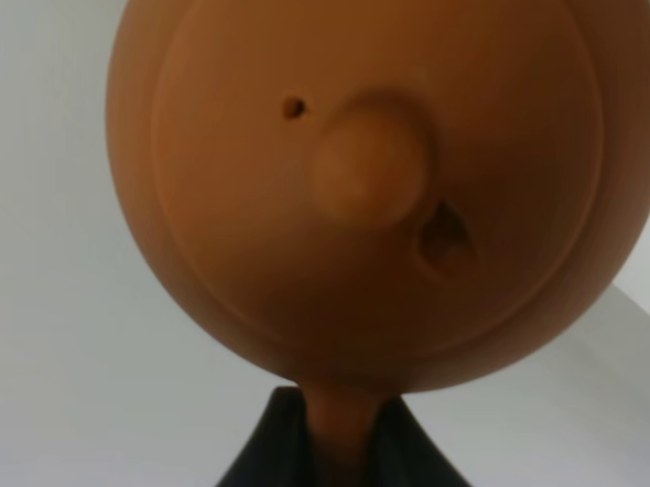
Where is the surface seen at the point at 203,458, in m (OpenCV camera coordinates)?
(-0.055, 0.097, 0.303)

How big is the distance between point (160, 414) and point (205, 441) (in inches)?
0.92

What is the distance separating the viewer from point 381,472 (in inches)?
3.78

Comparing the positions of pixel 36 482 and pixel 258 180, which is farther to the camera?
pixel 36 482

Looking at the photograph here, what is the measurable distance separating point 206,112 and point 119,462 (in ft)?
0.841

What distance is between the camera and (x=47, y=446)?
0.304 metres

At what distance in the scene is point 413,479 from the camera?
3.48 inches

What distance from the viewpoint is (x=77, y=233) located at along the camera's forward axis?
0.988 feet

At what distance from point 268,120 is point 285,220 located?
0.014 metres

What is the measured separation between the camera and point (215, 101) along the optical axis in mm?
90

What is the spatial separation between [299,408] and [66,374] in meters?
0.223

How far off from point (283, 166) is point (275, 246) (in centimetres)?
1.1

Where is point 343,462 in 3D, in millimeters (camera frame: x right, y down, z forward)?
(3, 33, 102)

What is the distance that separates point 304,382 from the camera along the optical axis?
10.4 cm

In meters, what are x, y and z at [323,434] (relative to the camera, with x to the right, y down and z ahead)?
(0.000, 0.029, 0.102)

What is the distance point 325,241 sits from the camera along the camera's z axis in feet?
0.300

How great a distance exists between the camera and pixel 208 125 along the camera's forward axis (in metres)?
0.091

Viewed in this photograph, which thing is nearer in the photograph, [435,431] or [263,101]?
[263,101]

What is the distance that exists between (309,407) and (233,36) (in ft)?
0.184

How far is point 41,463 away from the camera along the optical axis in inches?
12.05

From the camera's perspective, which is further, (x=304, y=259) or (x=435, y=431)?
(x=435, y=431)
